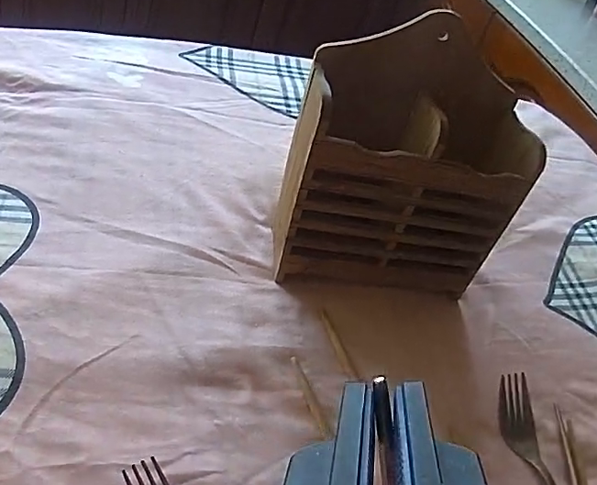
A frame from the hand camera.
Check: the spot at [184, 222] nearer than 0.3 m to camera? (yes/no)
no
How far away from the viewer does the spot at [580, 479] sit in m? A rough figure will do. Digits only.
0.31
From the camera, how far is the spot at [215, 208] in m? A rough figure will do. Digits only.
0.43
How far apart are the spot at [440, 256] and the spot at [252, 447] in real space, point to point in m? A rough figure will do. Digits only.
0.18
Give the 3D distance separating the spot at [215, 208] and the spot at [318, 311]. In m, please. A rough figure will do. Digits only.
0.11
How far is the spot at [259, 22] from where the picture was taken in m? A rough figure will do. Digits only.
1.30
